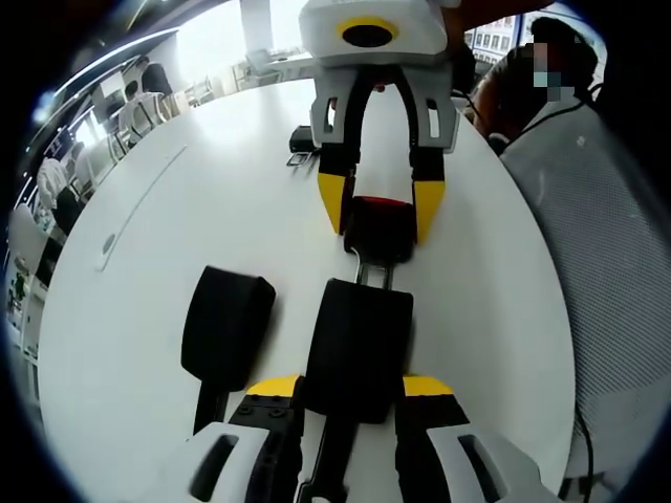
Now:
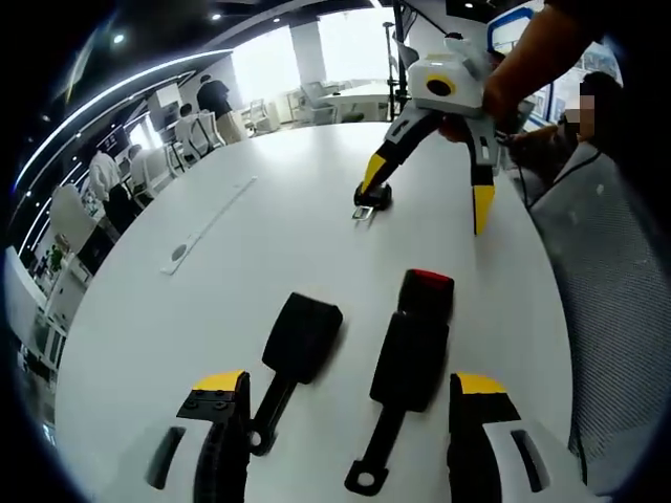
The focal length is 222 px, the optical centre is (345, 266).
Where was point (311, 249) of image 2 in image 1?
[238, 210]
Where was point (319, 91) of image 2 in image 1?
[265, 59]
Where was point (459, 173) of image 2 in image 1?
hidden
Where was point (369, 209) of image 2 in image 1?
[308, 154]
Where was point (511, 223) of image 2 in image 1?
[480, 168]
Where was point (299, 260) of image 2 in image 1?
[223, 225]
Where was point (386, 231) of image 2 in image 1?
hidden
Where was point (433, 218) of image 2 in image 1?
[387, 161]
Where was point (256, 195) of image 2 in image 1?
[185, 163]
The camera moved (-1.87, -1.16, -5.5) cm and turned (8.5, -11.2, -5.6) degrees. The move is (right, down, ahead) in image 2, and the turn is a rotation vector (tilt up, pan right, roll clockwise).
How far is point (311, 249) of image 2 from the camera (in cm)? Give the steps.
Same point in image 1: (238, 210)
Lens distortion: too large to triangulate
Depth ≈ 27.5 cm
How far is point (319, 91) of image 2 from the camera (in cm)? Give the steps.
Same point in image 1: (265, 59)
Lens distortion: too large to triangulate
Depth ≈ 172.2 cm
